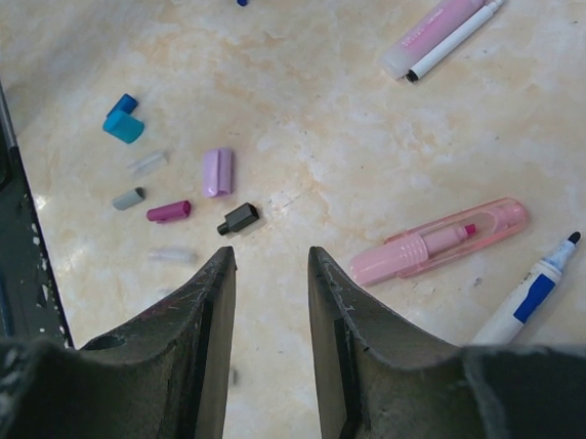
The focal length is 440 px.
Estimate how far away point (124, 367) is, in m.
0.042
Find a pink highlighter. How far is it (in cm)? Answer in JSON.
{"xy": [435, 244], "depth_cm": 27.1}
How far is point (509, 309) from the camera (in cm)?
24.1
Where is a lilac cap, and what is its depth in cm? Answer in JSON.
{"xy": [218, 157], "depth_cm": 36.2}
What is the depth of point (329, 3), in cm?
38.1
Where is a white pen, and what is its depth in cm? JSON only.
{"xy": [451, 42], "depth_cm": 31.0}
